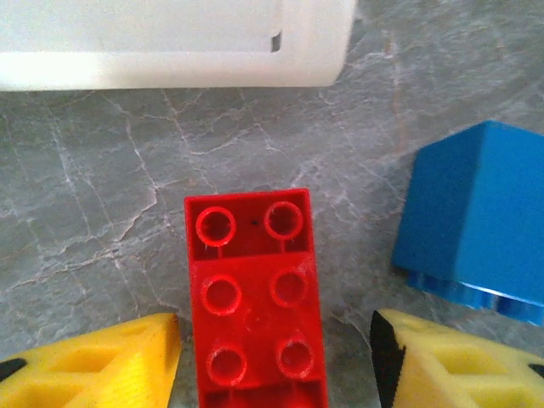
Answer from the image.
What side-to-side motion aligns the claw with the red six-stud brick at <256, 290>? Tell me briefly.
0.4 centimetres left, roughly.
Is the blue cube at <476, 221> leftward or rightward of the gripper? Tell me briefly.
Confirmed: right.
